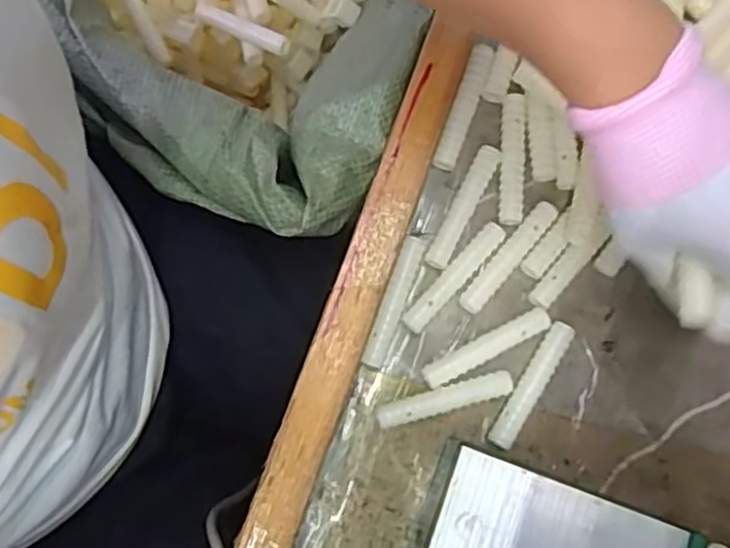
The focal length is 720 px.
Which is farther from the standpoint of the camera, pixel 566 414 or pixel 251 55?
pixel 251 55

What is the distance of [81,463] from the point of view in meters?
0.41

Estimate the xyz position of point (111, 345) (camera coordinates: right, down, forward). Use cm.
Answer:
(-14.5, 4.1, 41.0)

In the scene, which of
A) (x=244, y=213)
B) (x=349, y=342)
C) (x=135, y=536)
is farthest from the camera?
(x=135, y=536)

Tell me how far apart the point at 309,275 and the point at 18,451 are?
215mm

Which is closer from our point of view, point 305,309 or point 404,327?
point 404,327

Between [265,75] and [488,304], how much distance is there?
30.7cm

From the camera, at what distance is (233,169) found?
434mm

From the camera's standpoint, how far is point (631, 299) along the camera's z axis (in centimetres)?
44.0

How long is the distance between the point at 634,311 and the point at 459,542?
177 millimetres

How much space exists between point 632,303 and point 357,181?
18.0 cm

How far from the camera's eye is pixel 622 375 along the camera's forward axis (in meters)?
0.43

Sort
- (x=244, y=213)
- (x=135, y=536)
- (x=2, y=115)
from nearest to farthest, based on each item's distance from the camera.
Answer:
(x=2, y=115)
(x=244, y=213)
(x=135, y=536)

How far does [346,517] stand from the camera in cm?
40.5

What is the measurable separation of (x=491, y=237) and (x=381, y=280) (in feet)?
0.24

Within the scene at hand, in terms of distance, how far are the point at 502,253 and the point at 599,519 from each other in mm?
152

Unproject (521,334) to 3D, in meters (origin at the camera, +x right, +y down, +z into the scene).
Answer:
(0.090, 0.035, 0.421)

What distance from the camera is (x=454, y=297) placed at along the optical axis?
0.43 meters

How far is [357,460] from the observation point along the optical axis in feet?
1.35

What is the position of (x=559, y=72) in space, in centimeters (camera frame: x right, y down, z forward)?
(8.1, -8.4, 30.6)

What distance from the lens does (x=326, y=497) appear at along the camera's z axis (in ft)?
1.34

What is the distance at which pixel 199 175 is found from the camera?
0.45m

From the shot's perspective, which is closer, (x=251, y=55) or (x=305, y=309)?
(x=305, y=309)
